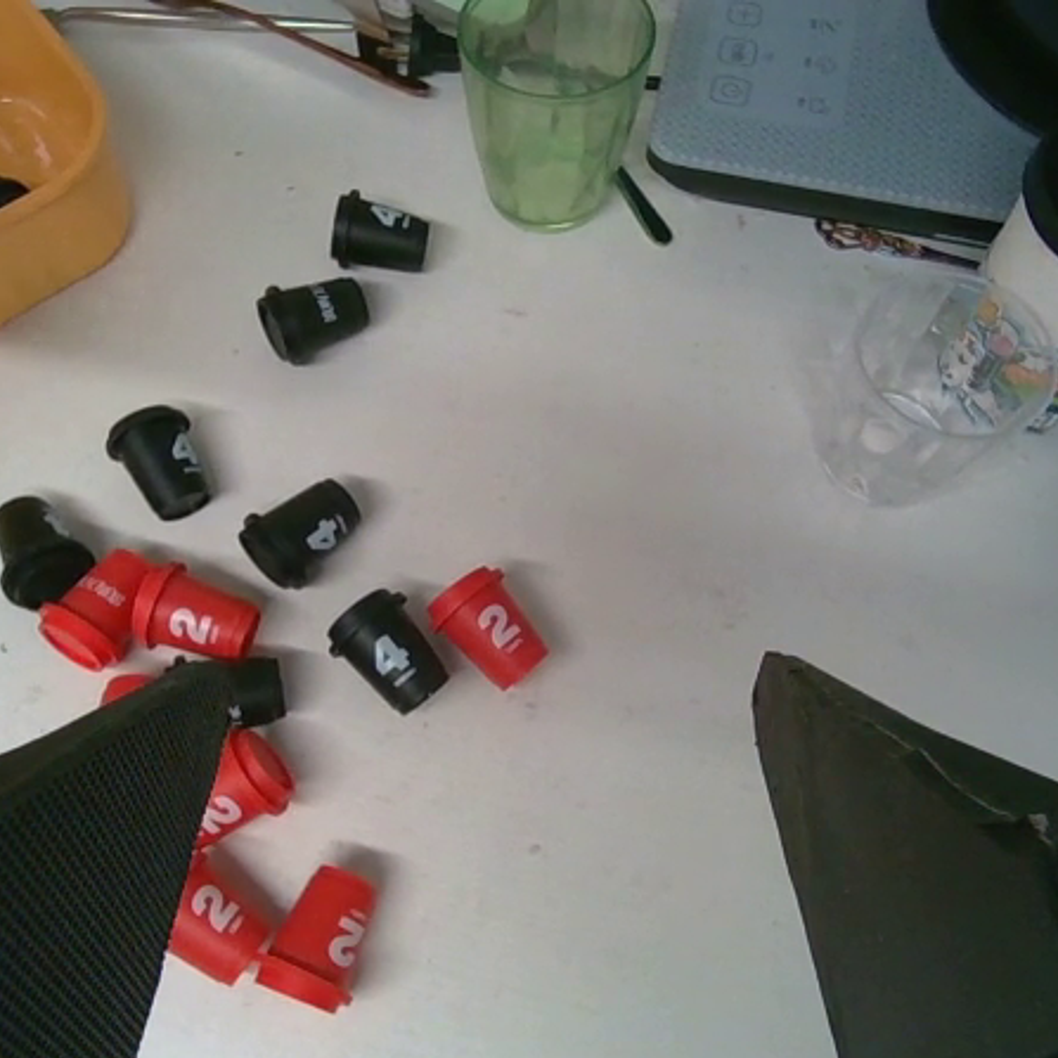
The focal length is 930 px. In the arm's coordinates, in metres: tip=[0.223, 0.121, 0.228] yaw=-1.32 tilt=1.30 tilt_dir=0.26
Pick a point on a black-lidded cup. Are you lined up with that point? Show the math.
Black-lidded cup: pixel (377, 637)
Where the gripper would land, going straight down: (503, 859)
Gap right in the image ~ -0.046 m
Gap up in the image ~ 0.076 m
Image right, in the arm's axes = (cos(yaw), sin(yaw)) = (cos(-1.32), sin(-1.32)) = (0.248, -0.969)
Image up, in the arm's axes = (-sin(yaw), cos(yaw)) = (0.969, 0.248)
Move = gap right * image right + gap up * image up = -0.046 * (0.248, -0.969) + 0.076 * (0.969, 0.248) = (0.062, 0.063) m
Goal = tip + move = (0.223, 0.121) + (0.062, 0.063) = (0.285, 0.184) m
Length of the move = sqrt(0.062**2 + 0.063**2) = 0.088 m
Lined up (within 0.02 m)? 0.088 >= 0.02, so no
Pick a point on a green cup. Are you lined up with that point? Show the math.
Green cup: pixel (557, 69)
Where the gripper would land, going straight down: (503, 859)
Gap right in the image ~ 0.029 m
Gap up in the image ~ 0.355 m
Image right, in the arm's axes = (cos(yaw), sin(yaw)) = (cos(-1.32), sin(-1.32)) = (0.248, -0.969)
Image up, in the arm's axes = (-sin(yaw), cos(yaw)) = (0.969, 0.248)
Move = gap right * image right + gap up * image up = 0.029 * (0.248, -0.969) + 0.355 * (0.969, 0.248) = (0.351, 0.060) m
Goal = tip + move = (0.223, 0.121) + (0.351, 0.060) = (0.574, 0.181) m
Length of the move = sqrt(0.351**2 + 0.060**2) = 0.356 m
Lined up (within 0.02 m)? 0.356 >= 0.02, so no
